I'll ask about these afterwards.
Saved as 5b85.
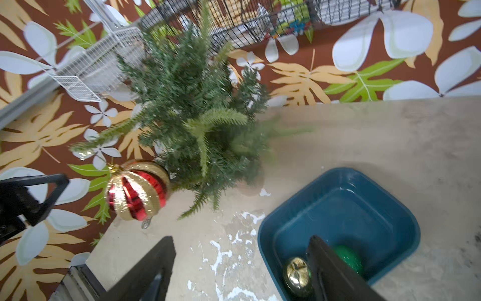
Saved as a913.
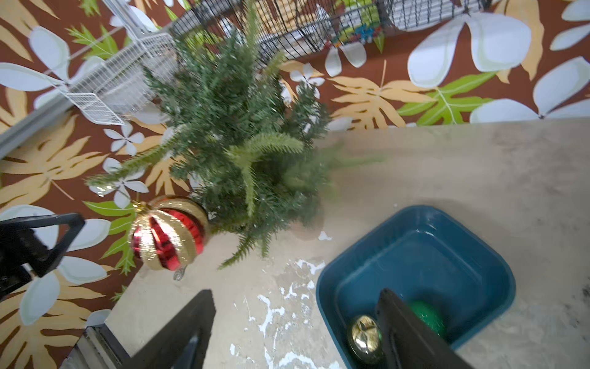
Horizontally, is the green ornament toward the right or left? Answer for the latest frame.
right
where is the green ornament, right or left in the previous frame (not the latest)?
right
